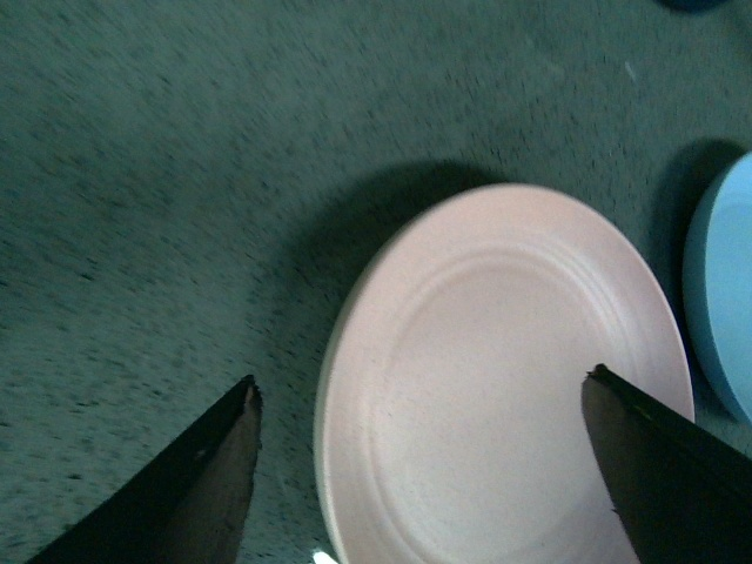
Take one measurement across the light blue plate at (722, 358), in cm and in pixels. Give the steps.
True span ≈ 14.4 cm
Opposite edges: (717, 179), (717, 394)
Apparent span = 394 - 179 = 215 px
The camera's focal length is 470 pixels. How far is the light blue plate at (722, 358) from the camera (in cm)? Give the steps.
Distance from the camera = focal length * true span / apparent span = 470 * 14.4 / 215 = 31.5 cm
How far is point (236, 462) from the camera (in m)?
0.09
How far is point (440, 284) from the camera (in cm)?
22.6
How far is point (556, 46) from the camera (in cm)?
30.8
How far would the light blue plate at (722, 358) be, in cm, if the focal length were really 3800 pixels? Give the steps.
Distance from the camera = focal length * true span / apparent span = 3800 * 14.4 / 215 = 254.5 cm
